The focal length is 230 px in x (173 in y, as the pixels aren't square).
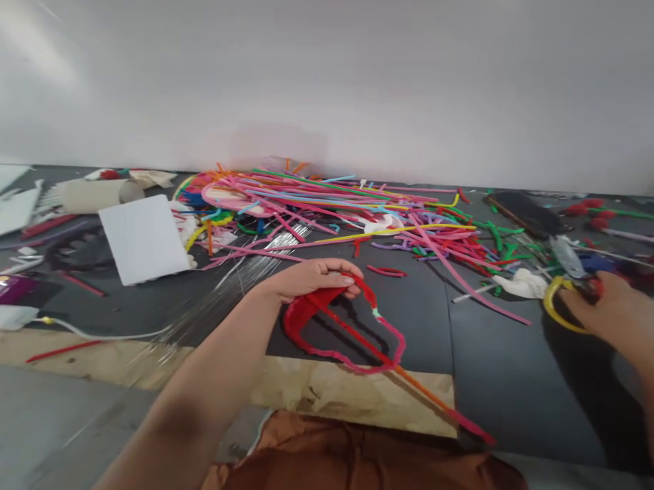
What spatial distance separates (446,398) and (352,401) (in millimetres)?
111

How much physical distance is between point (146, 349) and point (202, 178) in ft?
1.516

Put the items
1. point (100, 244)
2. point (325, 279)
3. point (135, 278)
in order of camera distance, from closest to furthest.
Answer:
point (325, 279) → point (135, 278) → point (100, 244)

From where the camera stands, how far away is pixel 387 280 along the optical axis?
0.376 metres

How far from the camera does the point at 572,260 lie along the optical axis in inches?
14.00

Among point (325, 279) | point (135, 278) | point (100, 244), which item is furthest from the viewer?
point (100, 244)

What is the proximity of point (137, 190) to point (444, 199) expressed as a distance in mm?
703

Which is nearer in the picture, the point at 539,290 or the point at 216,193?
the point at 539,290

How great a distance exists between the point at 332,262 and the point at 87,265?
0.434 metres

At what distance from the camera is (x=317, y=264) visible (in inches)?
12.81

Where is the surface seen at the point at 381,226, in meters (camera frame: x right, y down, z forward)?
(0.105, -0.047, 0.433)

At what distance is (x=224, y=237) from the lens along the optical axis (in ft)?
1.455

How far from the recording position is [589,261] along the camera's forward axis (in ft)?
1.177

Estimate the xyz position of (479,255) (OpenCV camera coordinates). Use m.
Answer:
(0.262, 0.023, 0.382)

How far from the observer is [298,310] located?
326 millimetres

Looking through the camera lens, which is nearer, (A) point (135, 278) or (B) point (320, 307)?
(B) point (320, 307)

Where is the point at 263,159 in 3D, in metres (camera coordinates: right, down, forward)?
(-0.144, -0.260, 0.523)

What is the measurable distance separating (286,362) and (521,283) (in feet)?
1.218

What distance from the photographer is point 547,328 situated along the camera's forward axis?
31.6 cm

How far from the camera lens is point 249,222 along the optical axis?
47.8 cm

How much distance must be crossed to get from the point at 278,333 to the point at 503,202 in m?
0.546

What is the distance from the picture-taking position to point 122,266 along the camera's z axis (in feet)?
1.246
